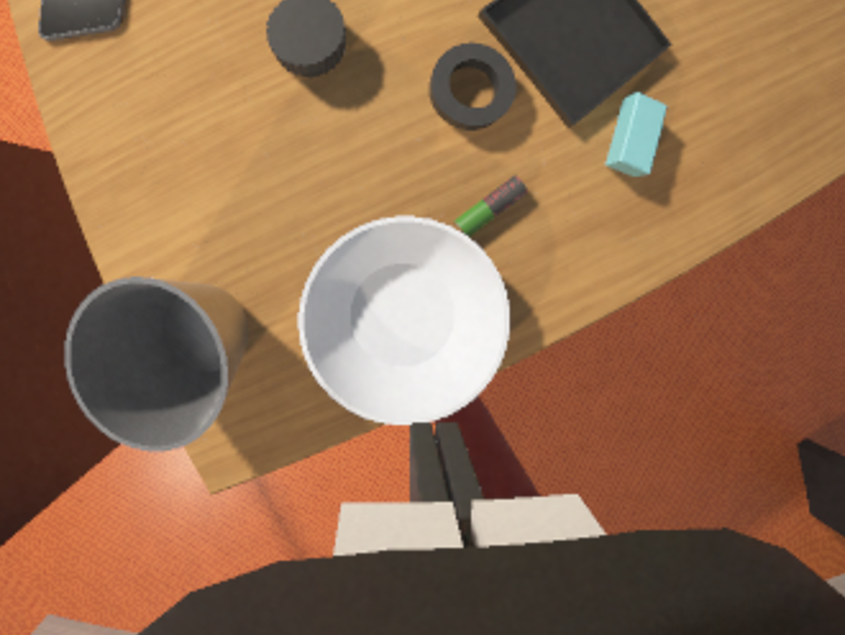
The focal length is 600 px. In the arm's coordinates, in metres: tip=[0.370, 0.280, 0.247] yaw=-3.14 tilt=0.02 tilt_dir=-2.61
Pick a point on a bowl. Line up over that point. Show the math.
Bowl: at (403, 321)
Spot straight below the gripper: (396, 310)
Offset right in the picture ≈ 0.005 m
Offset up in the picture ≈ -0.007 m
Picture right, in the arm's axes = (cos(yaw), sin(yaw)) = (cos(-3.14), sin(-3.14)) = (-1.000, -0.002)
Picture up, in the arm's axes = (-sin(yaw), cos(yaw)) = (0.002, -1.000)
Move = offset right × picture right + offset up × picture up = 0.005 × (-1.000, -0.002) + (-0.007) × (0.002, -1.000) = (-0.005, 0.007) m
Goal = tip + move = (0.370, 0.280) + (-0.005, 0.007) = (0.365, 0.287) m
Distance to move = √((-0.005)² + 0.007²) = 0.009 m
Lined up to begin with (within 0.02 m)? 0.009 < 0.02, so yes
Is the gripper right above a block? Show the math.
Block: at (636, 134)
Spot straight below the gripper: (396, 310)
Offset right in the picture ≈ 0.155 m
Offset up in the picture ≈ 0.113 m
Picture right, in the arm's axes = (cos(yaw), sin(yaw)) = (cos(-3.14), sin(-3.14)) = (-1.000, -0.002)
Picture up, in the arm's axes = (-sin(yaw), cos(yaw)) = (0.002, -1.000)
Move = offset right × picture right + offset up × picture up = 0.155 × (-1.000, -0.002) + 0.113 × (0.002, -1.000) = (-0.155, -0.113) m
Goal = tip + move = (0.370, 0.280) + (-0.155, -0.113) = (0.215, 0.167) m
Distance to move = √((-0.155)² + (-0.113)²) = 0.192 m
Lined up (within 0.02 m)? 0.192 ≥ 0.02, so no
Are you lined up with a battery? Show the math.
Battery: at (490, 206)
Spot straight below the gripper: (396, 310)
Offset right in the picture ≈ 0.059 m
Offset up in the picture ≈ 0.066 m
Picture right, in the arm's axes = (cos(yaw), sin(yaw)) = (cos(-3.14), sin(-3.14)) = (-1.000, -0.002)
Picture up, in the arm's axes = (-sin(yaw), cos(yaw)) = (0.002, -1.000)
Move = offset right × picture right + offset up × picture up = 0.059 × (-1.000, -0.002) + 0.066 × (0.002, -1.000) = (-0.059, -0.066) m
Goal = tip + move = (0.370, 0.280) + (-0.059, -0.066) = (0.311, 0.214) m
Distance to move = √((-0.059)² + (-0.066)²) = 0.089 m
Lined up (within 0.02 m)? 0.089 ≥ 0.02, so no
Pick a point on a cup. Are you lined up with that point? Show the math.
Cup: at (154, 359)
Spot straight below the gripper: (396, 310)
Offset right in the picture ≈ -0.154 m
Offset up in the picture ≈ -0.031 m
Picture right, in the arm's axes = (cos(yaw), sin(yaw)) = (cos(-3.14), sin(-3.14)) = (-1.000, -0.002)
Picture up, in the arm's axes = (-sin(yaw), cos(yaw)) = (0.002, -1.000)
Move = offset right × picture right + offset up × picture up = -0.154 × (-1.000, -0.002) + (-0.031) × (0.002, -1.000) = (0.154, 0.031) m
Goal = tip + move = (0.370, 0.280) + (0.154, 0.031) = (0.524, 0.311) m
Distance to move = √(0.154² + 0.031²) = 0.157 m
Lined up (within 0.02 m)? 0.157 ≥ 0.02, so no
